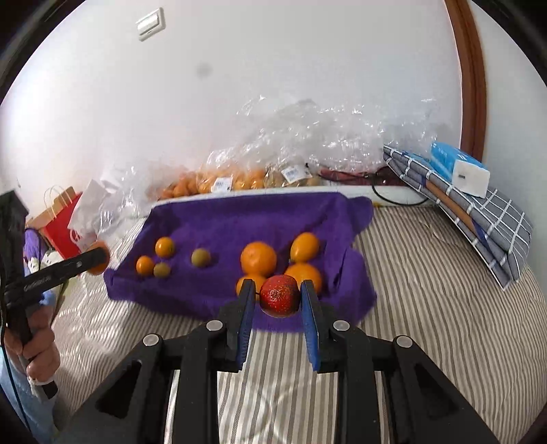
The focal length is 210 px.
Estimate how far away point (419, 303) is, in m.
0.18
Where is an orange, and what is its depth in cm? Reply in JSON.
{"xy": [259, 258], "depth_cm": 23.3}
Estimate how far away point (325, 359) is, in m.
0.06
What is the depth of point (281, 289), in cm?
11.1
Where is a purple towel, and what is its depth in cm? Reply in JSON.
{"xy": [219, 225], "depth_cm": 35.4}
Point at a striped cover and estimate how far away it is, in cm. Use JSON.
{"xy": [411, 275], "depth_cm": 21.9}
